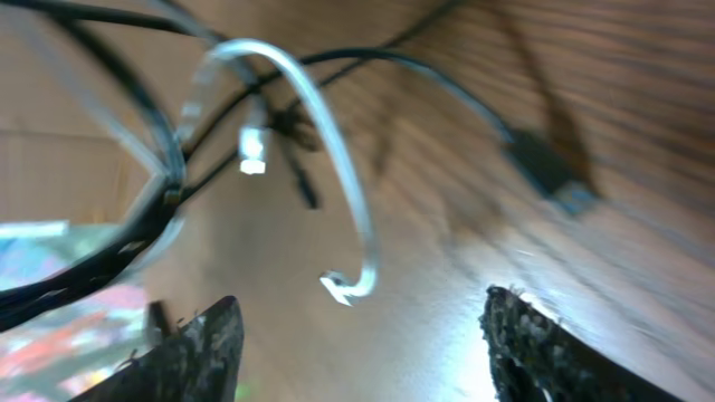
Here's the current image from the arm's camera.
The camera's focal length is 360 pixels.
Judging by eye, the black USB plug located at (540, 163) is 150 mm from the camera.
Taking its longest dimension, the black USB plug located at (540, 163) measures about 43 mm.
